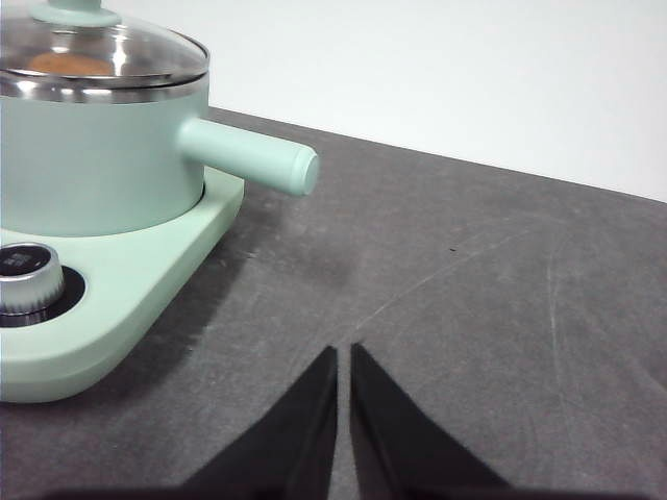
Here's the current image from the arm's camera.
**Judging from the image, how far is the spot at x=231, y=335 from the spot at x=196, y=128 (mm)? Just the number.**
132

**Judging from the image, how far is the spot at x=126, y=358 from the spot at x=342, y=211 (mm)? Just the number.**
271

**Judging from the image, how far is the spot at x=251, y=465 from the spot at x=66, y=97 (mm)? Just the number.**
233

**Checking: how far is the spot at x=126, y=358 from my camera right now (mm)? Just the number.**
275

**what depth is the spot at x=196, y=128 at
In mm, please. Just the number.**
285

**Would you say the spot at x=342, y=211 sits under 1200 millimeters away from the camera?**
Yes.

